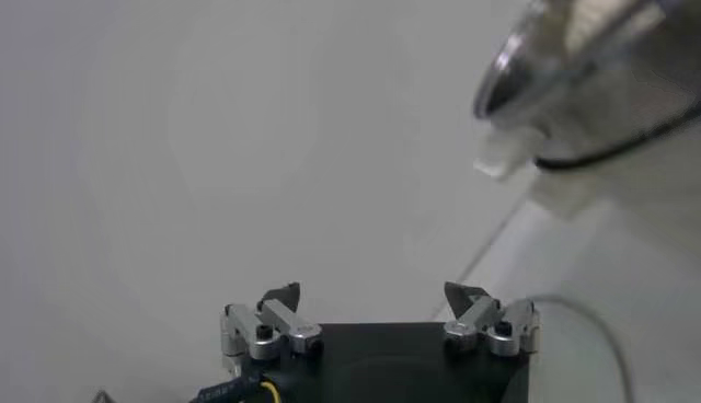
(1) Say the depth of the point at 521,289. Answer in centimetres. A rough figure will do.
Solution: Approx. 50 centimetres.
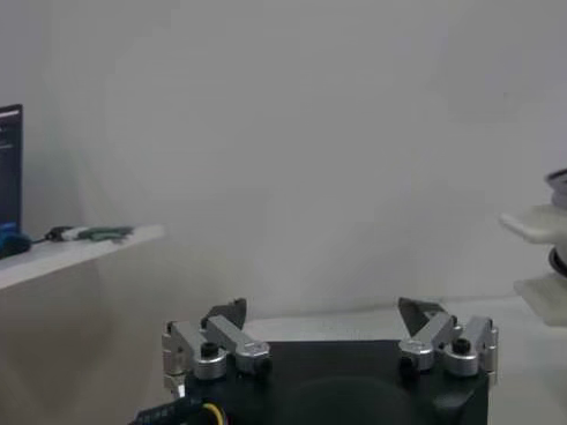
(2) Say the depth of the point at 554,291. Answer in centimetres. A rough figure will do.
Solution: Approx. 28 centimetres.
